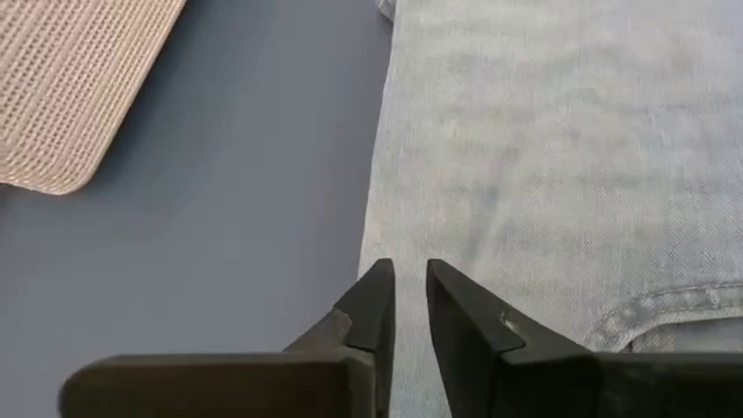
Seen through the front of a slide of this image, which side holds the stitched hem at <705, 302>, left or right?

Right.

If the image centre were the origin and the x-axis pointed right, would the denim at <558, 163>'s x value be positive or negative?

Positive.

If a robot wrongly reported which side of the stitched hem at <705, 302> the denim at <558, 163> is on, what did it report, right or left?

Right.

